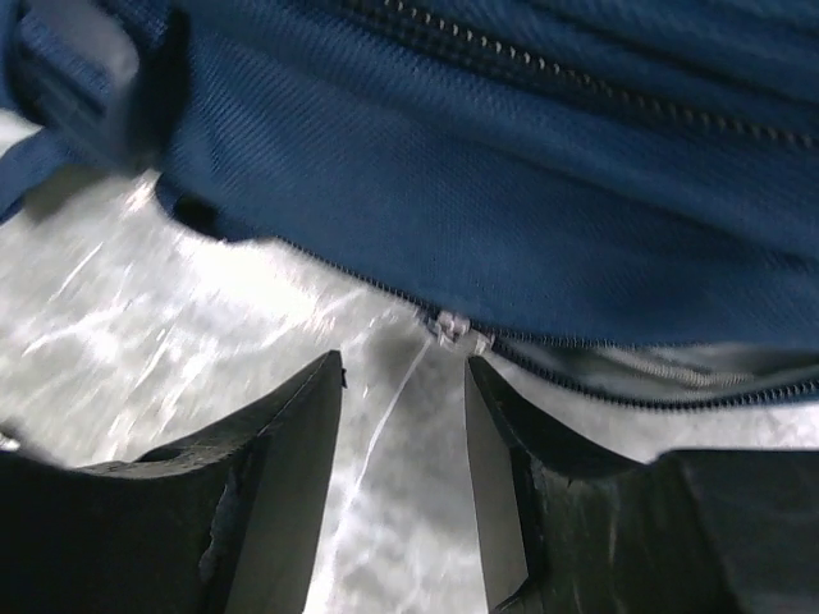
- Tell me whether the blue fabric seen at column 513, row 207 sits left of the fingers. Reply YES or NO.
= NO.
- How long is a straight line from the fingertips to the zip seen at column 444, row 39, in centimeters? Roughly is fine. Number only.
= 10
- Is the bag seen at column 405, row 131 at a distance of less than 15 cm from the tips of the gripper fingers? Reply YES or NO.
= YES.
